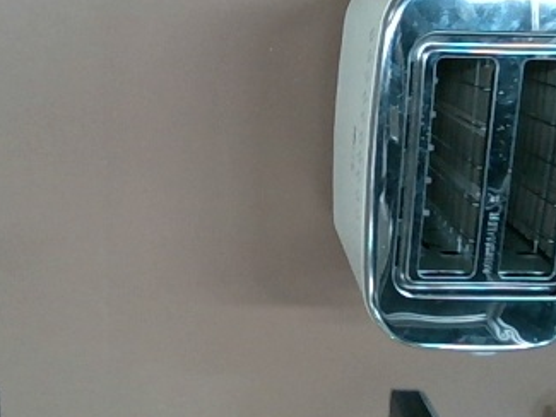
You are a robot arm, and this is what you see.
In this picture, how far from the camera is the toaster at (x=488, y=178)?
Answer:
approx. 41.4 cm
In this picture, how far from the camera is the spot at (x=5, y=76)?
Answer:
approx. 54.8 cm
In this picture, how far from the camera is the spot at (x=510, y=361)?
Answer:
approx. 66.0 cm
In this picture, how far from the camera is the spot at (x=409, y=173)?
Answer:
approx. 40.9 cm
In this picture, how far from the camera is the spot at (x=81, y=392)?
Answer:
approx. 64.6 cm
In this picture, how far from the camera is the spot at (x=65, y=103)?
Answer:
approx. 55.8 cm
